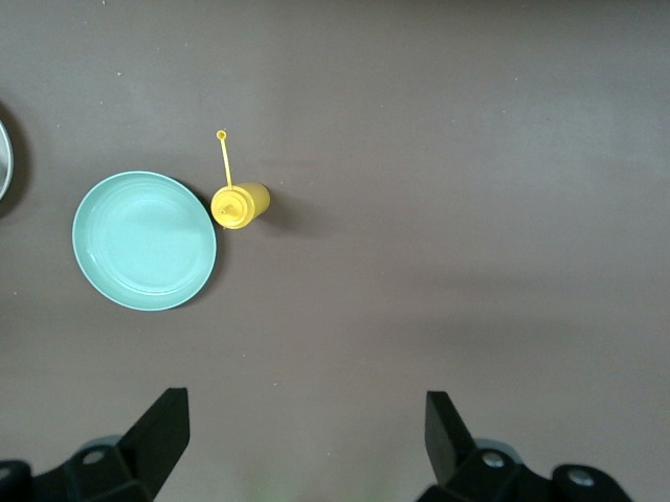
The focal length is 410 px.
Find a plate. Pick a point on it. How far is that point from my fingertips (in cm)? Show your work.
Where the fingertips would meet: at (310, 400), depth ≈ 16.4 cm
Plate: at (142, 230), depth ≈ 57.8 cm
Forward = object depth - fingertip depth = 57.8 - 16.4 = 41.4 cm
Right of the fingertips ≈ -26.8 cm
Down from the fingertips ≈ -9.1 cm
Straight-line distance = √(forward² + right² + down²) = √(41.4² + (-26.8)² + (-9.1)²) = 50.1 cm
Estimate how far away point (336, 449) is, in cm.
66.3
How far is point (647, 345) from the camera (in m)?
0.640
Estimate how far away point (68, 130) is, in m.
0.556
